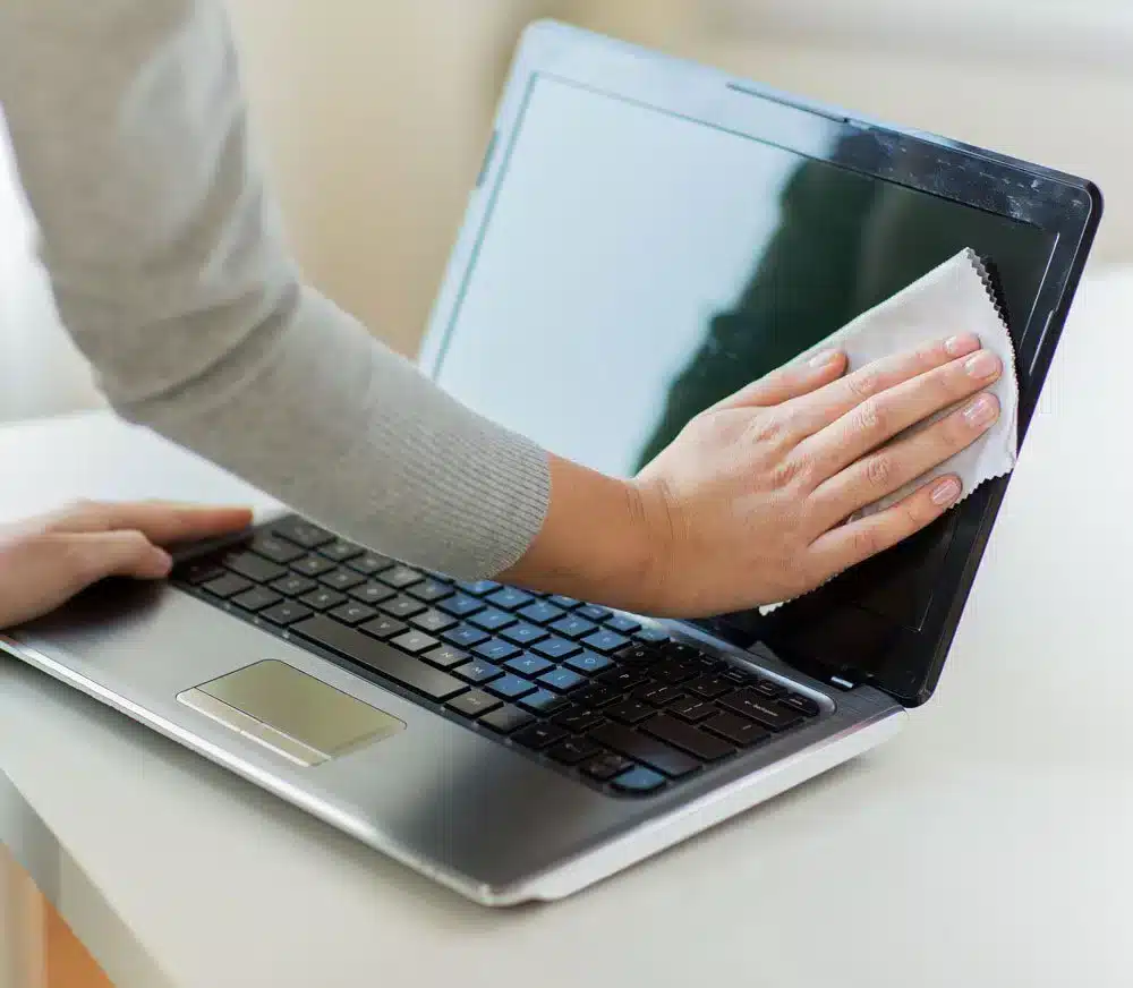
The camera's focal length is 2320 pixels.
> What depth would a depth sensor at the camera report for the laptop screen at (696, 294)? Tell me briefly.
Maybe 0.976 metres.
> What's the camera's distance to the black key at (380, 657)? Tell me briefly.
Roughly 0.876 metres.
